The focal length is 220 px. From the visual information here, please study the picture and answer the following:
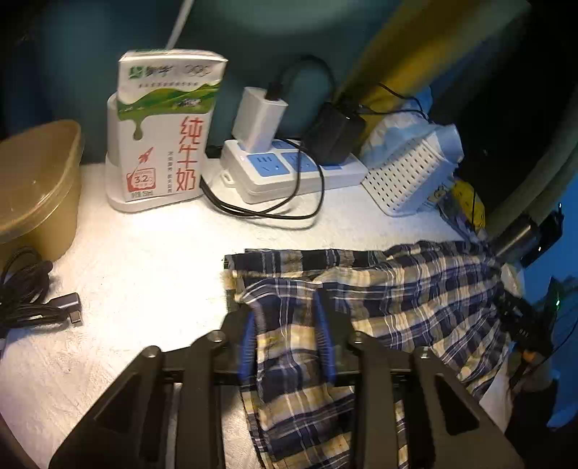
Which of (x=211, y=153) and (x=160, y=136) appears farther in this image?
(x=211, y=153)

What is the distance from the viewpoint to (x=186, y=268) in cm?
13.8

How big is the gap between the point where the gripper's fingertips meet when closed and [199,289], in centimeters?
5.7

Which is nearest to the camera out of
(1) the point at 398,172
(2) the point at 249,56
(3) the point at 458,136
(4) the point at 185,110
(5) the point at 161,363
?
(5) the point at 161,363

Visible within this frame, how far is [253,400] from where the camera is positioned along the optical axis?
0.331 feet

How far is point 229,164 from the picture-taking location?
19.7 cm

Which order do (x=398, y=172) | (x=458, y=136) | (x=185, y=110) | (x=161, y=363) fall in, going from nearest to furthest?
(x=161, y=363)
(x=185, y=110)
(x=458, y=136)
(x=398, y=172)

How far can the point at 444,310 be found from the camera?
18.5cm

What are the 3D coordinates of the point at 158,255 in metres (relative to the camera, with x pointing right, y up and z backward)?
(-0.089, -0.012, -0.134)

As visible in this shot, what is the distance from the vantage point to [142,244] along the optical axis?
0.13 meters

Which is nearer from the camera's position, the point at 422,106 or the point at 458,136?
the point at 458,136

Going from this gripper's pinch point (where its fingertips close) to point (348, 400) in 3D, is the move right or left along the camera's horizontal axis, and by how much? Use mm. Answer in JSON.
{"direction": "right", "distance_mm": 39}

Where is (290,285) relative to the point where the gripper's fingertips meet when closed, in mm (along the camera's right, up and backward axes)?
(2, 5, -8)

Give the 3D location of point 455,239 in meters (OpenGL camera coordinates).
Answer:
(0.326, -0.001, -0.339)

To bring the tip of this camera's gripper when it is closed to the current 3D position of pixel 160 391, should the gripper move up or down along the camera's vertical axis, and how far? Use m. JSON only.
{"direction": "down", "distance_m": 0.018}

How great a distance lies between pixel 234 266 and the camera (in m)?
0.14

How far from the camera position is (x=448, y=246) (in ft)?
0.79

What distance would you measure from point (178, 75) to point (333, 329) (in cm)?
15.2

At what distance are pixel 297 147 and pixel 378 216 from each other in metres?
0.13

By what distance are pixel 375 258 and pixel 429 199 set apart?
0.22 meters

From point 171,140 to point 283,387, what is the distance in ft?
0.55

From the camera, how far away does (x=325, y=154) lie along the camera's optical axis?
8.93 inches

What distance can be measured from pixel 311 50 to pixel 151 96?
0.430ft

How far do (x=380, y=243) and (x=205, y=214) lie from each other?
18.8 centimetres

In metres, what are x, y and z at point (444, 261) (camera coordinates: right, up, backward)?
(0.182, -0.027, -0.209)

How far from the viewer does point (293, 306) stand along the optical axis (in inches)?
5.30

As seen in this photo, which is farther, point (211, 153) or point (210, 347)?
point (211, 153)
